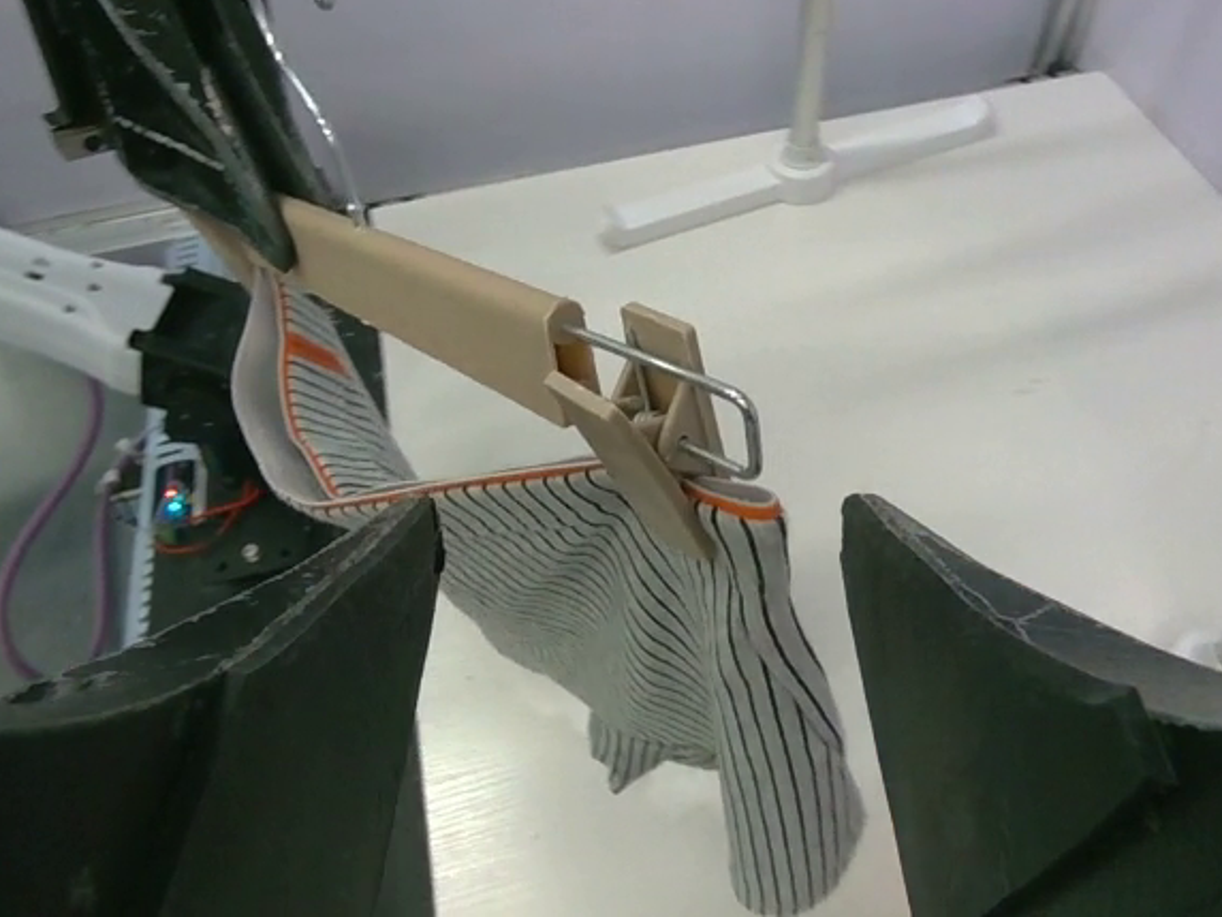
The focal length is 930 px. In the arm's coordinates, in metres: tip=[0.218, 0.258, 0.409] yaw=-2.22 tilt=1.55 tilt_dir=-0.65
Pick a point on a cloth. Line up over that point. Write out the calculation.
Cloth: at (661, 629)
Going straight down, the gripper lands: below the image
Error right in the image ≈ 0.003 m
Error up in the image ≈ 0.030 m
Image right, in the arm's axes = (cos(yaw), sin(yaw)) = (cos(-2.22), sin(-2.22)) = (-0.605, -0.797)
Image up, in the arm's axes = (-sin(yaw), cos(yaw)) = (0.797, -0.605)
Move = error right * image right + error up * image up = 0.003 * (-0.605, -0.797) + 0.030 * (0.797, -0.605) = (0.022, -0.021) m
New position = tip + move = (0.218, 0.258) + (0.022, -0.021) = (0.240, 0.237) m
Distance to move = sqrt(0.022^2 + (-0.021)^2) = 0.030 m
Lined up before the move (within 0.02 m)? 0.030 >= 0.02, so no
